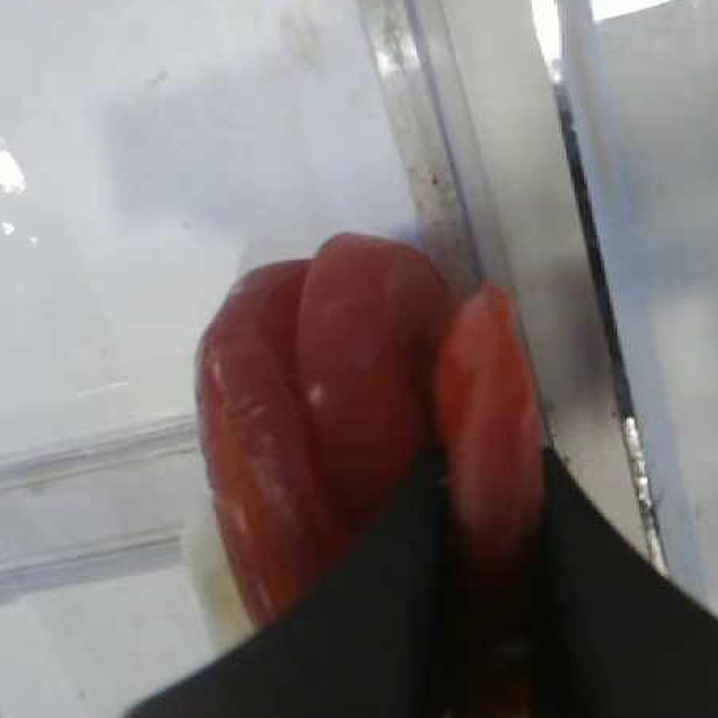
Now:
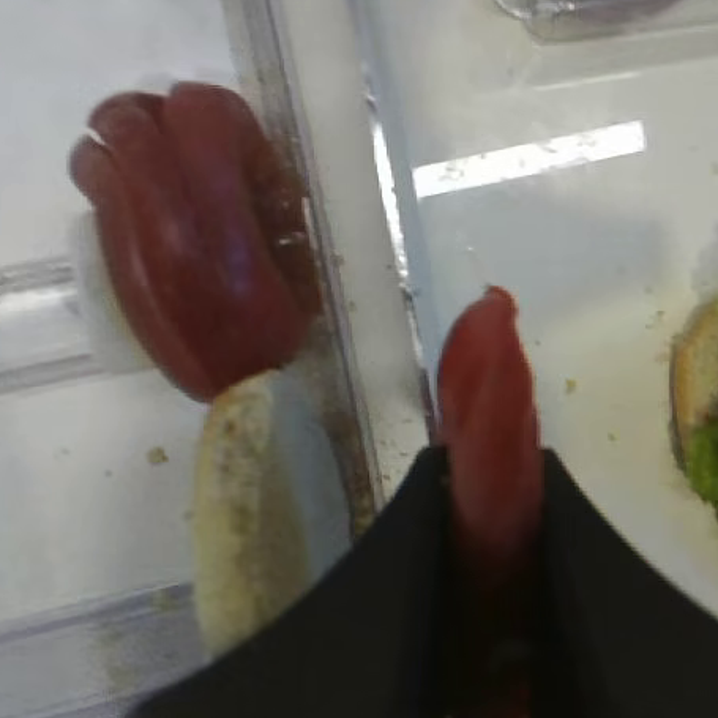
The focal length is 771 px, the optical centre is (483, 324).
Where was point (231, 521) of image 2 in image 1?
out of view
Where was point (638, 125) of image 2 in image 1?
out of view
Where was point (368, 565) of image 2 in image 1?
on the gripper
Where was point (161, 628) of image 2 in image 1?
out of view
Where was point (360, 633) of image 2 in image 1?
on the gripper
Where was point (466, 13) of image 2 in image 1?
out of view
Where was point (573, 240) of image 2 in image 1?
out of view
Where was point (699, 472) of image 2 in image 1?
out of view
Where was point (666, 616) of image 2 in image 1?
on the gripper
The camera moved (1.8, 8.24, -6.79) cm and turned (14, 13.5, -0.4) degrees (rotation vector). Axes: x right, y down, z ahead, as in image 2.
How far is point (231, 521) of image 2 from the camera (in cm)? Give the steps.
In image 1: out of view, so can't triangulate
Depth ≈ 15.2 cm
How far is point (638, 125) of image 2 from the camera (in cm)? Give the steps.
In image 1: out of view, so can't triangulate
Depth ≈ 24.5 cm
